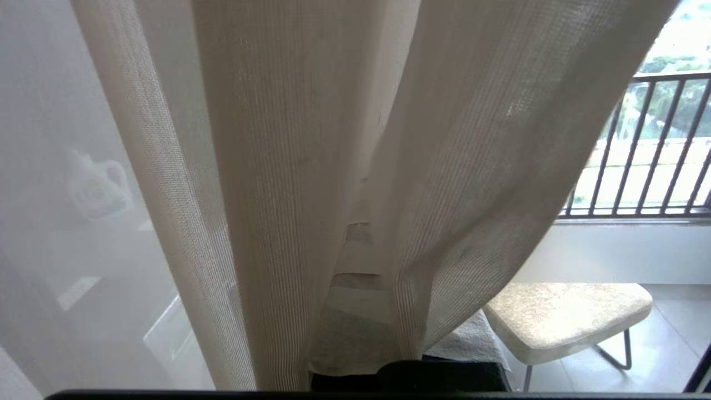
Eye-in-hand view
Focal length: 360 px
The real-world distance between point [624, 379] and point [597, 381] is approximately 0.09 meters.
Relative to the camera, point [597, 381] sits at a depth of 1.22 meters.
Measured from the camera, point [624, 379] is 1.22 meters away.
